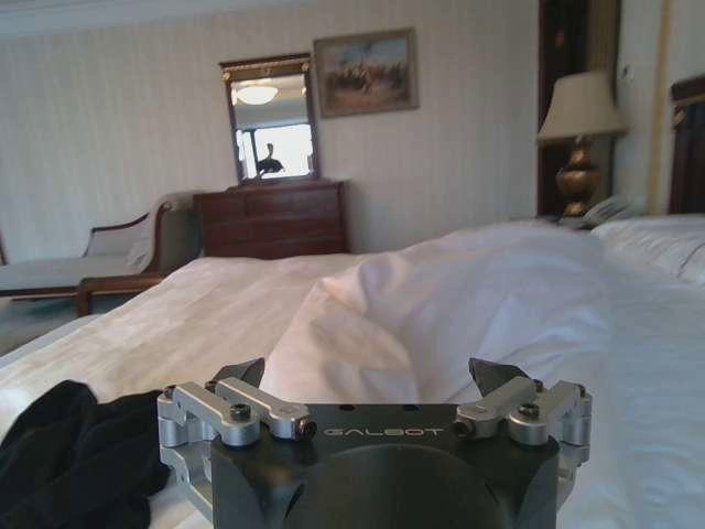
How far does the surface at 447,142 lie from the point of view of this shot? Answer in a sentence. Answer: Relative to the camera, the surface at 447,142 sits at a depth of 3.52 meters.
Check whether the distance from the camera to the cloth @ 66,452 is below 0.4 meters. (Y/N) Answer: N
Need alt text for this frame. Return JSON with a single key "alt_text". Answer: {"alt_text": "Wrist camera view of a robot gripper over a bed with rumpled covers in a bedroom"}
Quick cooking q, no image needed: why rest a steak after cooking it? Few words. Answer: So it keeps its juices
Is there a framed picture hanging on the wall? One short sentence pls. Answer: Yes, a framed picture is hanging on the wall.
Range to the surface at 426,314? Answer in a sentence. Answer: From where the picture was taken, the surface at 426,314 is about 0.50 meters away.
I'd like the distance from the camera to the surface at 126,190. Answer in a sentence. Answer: The surface at 126,190 is at a depth of 3.77 meters.
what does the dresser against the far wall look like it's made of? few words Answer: Dark reddish-brown wood
